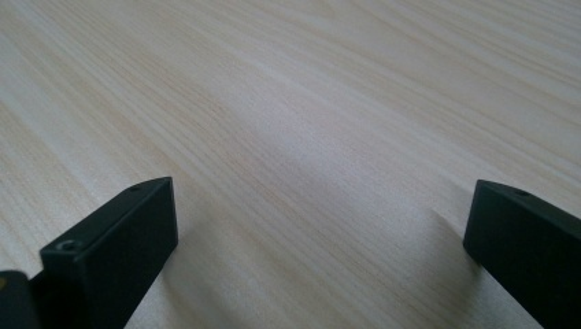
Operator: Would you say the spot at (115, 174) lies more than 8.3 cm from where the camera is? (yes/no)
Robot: Yes
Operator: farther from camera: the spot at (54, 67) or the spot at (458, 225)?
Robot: The spot at (54, 67) is further away.
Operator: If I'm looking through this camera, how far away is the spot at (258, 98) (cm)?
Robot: About 12.3 cm.
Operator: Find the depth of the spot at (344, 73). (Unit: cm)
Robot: 13.0 cm or so.
